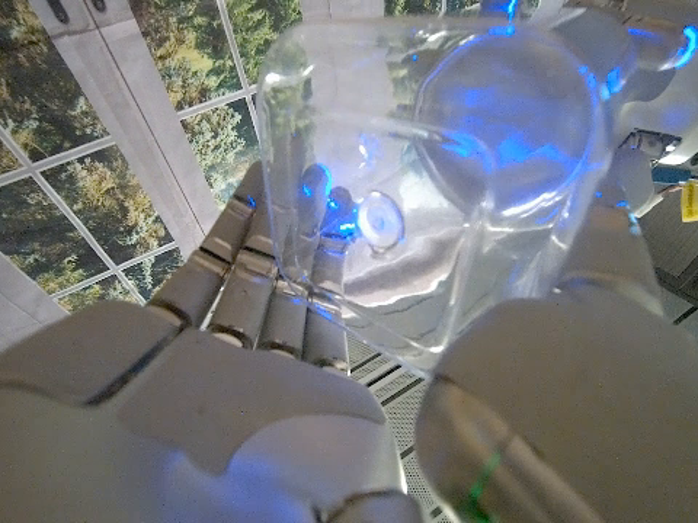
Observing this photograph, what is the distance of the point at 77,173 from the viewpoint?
0.459 m

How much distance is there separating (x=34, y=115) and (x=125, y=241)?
0.685 feet

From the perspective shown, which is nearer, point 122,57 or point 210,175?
point 122,57

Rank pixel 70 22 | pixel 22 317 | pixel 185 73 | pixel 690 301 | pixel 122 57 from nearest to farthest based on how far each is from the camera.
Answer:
pixel 70 22 < pixel 122 57 < pixel 185 73 < pixel 22 317 < pixel 690 301

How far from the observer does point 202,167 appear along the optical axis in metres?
0.549

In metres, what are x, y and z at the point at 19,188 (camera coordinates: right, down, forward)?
(-0.476, -0.098, 0.430)

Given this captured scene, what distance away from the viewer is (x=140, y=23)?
41.2 centimetres

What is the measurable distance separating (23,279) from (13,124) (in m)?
0.243

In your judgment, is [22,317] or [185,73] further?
[22,317]

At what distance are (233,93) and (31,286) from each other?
459 mm

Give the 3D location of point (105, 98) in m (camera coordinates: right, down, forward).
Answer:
(-0.340, -0.210, 0.430)

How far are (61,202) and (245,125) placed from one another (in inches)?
12.06

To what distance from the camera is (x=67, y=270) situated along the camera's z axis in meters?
0.523

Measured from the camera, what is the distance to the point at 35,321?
0.541 m

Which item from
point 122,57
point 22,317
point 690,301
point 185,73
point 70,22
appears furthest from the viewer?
point 690,301

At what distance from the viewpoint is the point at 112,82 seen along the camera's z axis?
1.399ft

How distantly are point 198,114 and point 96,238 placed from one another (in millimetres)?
265

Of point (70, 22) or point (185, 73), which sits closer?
point (70, 22)

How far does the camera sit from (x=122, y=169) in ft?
1.599

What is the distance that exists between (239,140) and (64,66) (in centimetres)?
24.0

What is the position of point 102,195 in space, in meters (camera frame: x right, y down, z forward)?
(-0.396, -0.098, 0.490)

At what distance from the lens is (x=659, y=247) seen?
1.855 m

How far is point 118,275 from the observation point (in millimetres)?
574
